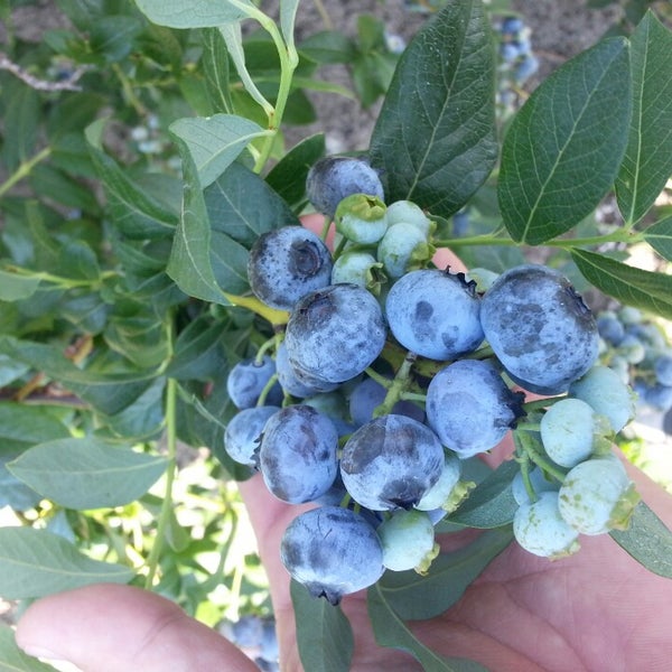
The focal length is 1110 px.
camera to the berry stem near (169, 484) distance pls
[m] Approx. 0.245 meters
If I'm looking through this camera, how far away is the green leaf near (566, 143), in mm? Approx. 171 millimeters
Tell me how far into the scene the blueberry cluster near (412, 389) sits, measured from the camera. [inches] Approx. 6.8 inches
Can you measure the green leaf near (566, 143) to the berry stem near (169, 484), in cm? Approx. 12.1 centimeters
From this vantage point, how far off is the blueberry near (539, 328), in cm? Approx. 15.7 centimeters
